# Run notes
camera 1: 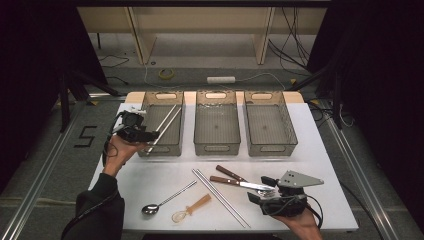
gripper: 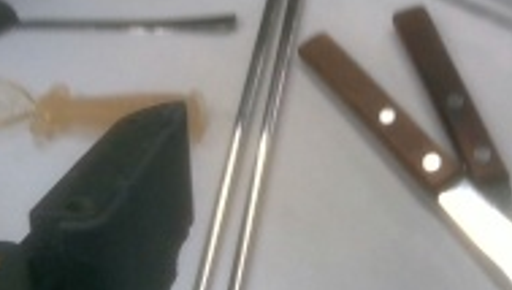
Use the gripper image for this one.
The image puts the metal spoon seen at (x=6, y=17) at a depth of 33.6 centimeters.
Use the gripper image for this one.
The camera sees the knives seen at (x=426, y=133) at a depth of 20.9 centimeters.
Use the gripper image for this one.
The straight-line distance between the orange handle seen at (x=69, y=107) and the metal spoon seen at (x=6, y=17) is 10.4 centimeters.
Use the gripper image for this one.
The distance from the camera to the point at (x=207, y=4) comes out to 30.8 centimeters.
